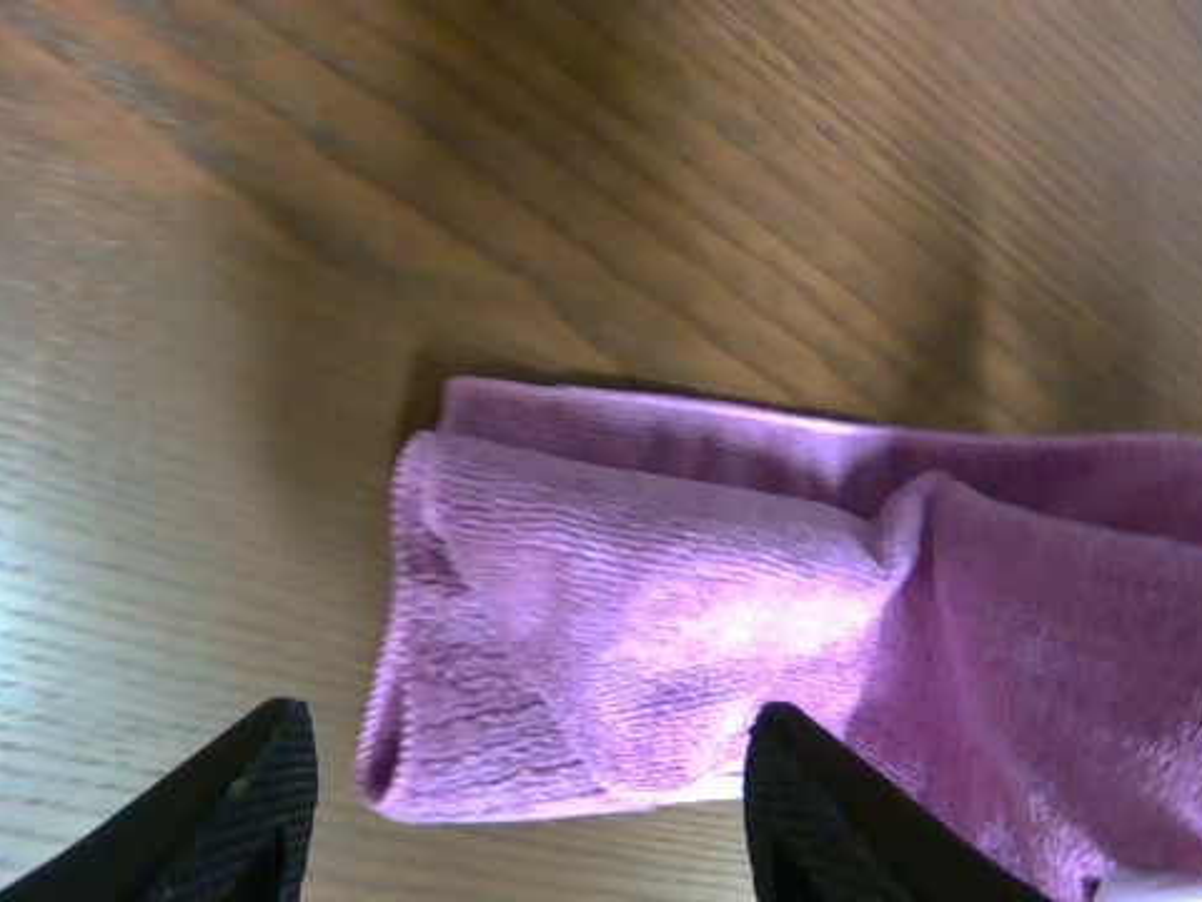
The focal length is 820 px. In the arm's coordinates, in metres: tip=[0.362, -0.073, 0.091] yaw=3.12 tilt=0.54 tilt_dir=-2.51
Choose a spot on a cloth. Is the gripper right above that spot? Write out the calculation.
Cloth: at (1020, 605)
Spot straight below the gripper: (326, 542)
Gap right in the image ≈ 0.142 m
Gap up in the image ≈ -0.013 m
Image right, in the arm's axes = (cos(yaw), sin(yaw)) = (cos(3.12), sin(3.12)) = (-1.000, 0.022)
Image up, in the arm's axes = (-sin(yaw), cos(yaw)) = (-0.022, -1.000)
Move = gap right · image right + gap up · image up = 0.142 · (-1.000, 0.022) + (-0.013) · (-0.022, -1.000) = (-0.142, 0.016) m
Goal = tip + move = (0.362, -0.073) + (-0.142, 0.016) = (0.220, -0.057) m
Length of the move = √((-0.142)² + 0.016²) = 0.143 m
Lined up (within 0.02 m)? 0.143 ≥ 0.02, so no
